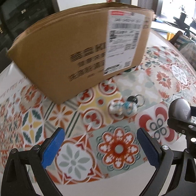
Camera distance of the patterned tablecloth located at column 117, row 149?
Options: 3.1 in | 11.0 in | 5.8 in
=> 5.8 in
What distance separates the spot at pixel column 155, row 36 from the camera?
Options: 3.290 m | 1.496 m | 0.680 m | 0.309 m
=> 0.309 m
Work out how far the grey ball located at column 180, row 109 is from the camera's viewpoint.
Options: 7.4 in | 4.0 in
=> 4.0 in
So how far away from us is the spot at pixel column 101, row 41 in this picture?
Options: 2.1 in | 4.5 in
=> 4.5 in
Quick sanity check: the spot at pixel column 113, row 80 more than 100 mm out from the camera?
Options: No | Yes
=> Yes
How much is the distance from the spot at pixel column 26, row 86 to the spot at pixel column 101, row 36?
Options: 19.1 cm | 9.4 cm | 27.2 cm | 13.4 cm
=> 27.2 cm
